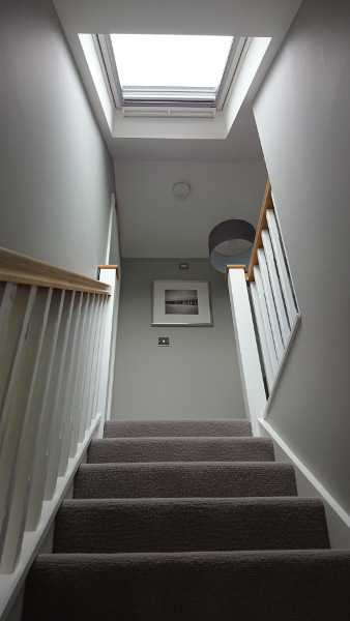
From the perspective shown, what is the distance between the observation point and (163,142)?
3.08 meters

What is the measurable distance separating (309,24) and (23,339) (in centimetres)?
188

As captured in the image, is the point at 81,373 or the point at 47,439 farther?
the point at 81,373

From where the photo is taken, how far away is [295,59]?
66.1 inches

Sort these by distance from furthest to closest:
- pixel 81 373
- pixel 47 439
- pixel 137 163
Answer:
pixel 137 163 → pixel 81 373 → pixel 47 439

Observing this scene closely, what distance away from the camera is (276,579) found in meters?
0.86

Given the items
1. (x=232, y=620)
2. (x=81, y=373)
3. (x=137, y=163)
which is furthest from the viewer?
(x=137, y=163)

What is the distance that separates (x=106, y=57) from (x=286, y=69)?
1503mm

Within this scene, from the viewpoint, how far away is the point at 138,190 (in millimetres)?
3656

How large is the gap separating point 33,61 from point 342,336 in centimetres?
158

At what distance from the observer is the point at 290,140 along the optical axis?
5.33 feet

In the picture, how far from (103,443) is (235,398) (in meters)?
2.40

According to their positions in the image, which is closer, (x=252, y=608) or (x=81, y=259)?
(x=252, y=608)

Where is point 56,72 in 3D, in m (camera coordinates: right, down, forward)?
(-0.59, -1.18, 1.64)

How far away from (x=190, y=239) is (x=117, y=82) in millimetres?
1905

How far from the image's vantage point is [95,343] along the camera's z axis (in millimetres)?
1777

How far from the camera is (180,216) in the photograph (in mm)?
3984

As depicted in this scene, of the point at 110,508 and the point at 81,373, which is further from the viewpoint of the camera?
the point at 81,373

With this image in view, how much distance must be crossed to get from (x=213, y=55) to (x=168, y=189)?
1.28m

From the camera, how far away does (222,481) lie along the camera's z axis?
133cm

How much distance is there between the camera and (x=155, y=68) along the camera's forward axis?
2.79m

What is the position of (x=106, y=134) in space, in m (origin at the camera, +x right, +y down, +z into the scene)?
(-0.61, -1.56, 2.91)

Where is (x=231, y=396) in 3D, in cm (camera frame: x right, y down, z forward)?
(64, 98, 372)
